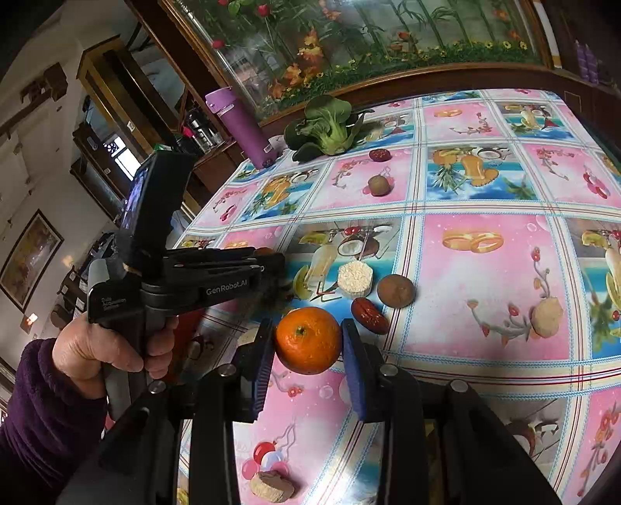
1. Would a depth camera at this viewpoint give the purple bottle seen at [223, 102] a lesser depth reading than the orange seen at [307, 333]?
no
2. Suppose a sound pulse were emitted from the camera. Which would it hit later, the purple bottle seen at [223, 102] or the orange seen at [307, 333]?
the purple bottle
